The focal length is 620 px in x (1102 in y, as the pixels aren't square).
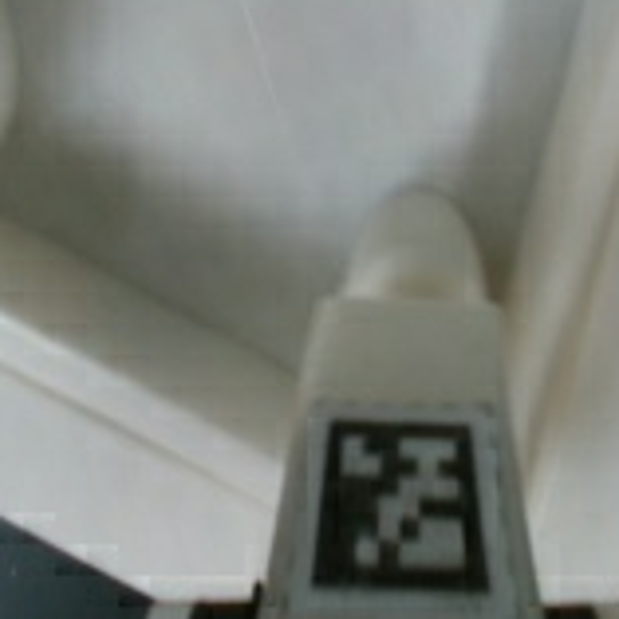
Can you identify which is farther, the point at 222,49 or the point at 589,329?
the point at 222,49

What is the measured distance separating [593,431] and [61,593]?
5.56 inches

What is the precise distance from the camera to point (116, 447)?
0.442 feet

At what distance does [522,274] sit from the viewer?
0.135m

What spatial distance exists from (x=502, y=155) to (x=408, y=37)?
2.6cm

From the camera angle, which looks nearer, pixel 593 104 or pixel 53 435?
pixel 593 104

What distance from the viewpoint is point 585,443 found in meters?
0.120

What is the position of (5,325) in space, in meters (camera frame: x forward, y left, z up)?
(0.132, 0.062, -0.002)

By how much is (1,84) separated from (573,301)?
0.126 m

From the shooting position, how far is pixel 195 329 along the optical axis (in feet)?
0.499

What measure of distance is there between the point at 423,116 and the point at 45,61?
0.284 ft

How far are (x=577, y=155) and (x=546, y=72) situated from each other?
0.075 ft

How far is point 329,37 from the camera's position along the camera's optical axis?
5.39 inches

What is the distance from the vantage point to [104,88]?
5.75 inches

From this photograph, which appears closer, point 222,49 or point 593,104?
point 593,104

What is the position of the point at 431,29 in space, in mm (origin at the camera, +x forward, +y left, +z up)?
(133, -26, 34)

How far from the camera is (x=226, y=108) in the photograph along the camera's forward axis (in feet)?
0.469

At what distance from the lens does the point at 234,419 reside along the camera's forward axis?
0.443 ft

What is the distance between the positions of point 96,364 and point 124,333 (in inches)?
0.46

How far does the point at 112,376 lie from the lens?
0.131 m

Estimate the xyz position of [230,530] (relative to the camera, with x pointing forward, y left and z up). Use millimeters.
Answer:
(135, 17, -27)
